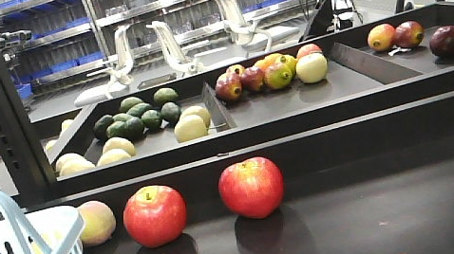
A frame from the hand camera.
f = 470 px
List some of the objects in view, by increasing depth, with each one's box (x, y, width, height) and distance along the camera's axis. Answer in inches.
red apple: [218, 156, 66, 63]; 26.8 in
red apple: [123, 185, 63, 63]; 27.2 in
yellow fruit: [77, 201, 39, 45]; 30.8 in
yellow fruit: [97, 149, 34, 17]; 39.3 in
yellow fruit: [59, 157, 36, 20]; 39.3 in
yellow fruit: [174, 115, 34, 27]; 41.1 in
yellow fruit: [55, 153, 29, 20]; 41.3 in
yellow fruit: [103, 136, 34, 20]; 42.4 in
yellow fruit: [180, 105, 31, 23]; 44.4 in
red apple: [393, 21, 31, 27]; 50.9 in
red apple: [368, 23, 27, 29]; 53.6 in
red apple: [240, 66, 25, 26]; 53.7 in
red apple: [295, 44, 28, 16]; 56.3 in

